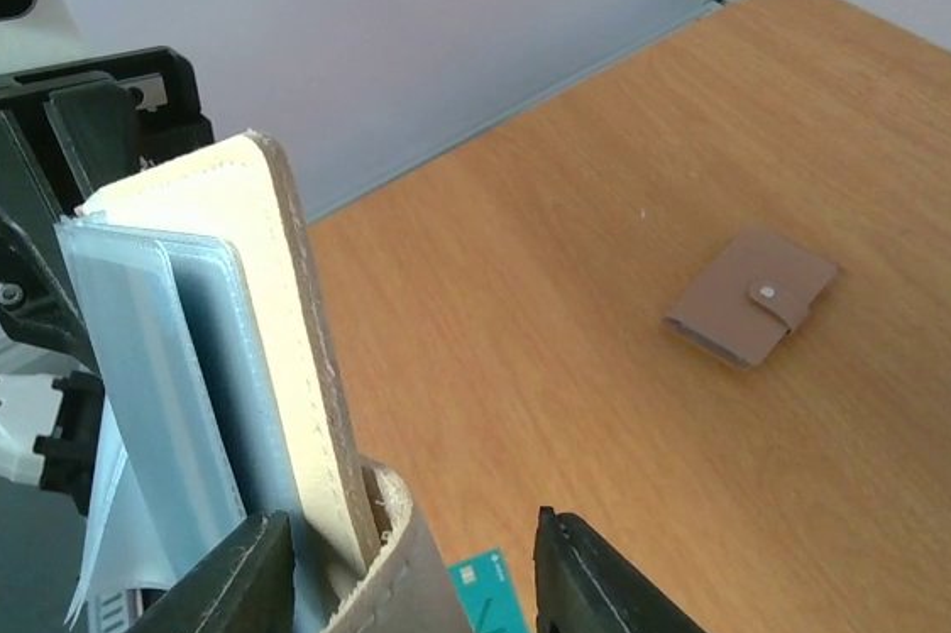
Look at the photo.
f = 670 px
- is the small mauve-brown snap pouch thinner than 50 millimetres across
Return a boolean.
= False
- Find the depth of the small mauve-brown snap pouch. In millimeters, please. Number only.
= 485
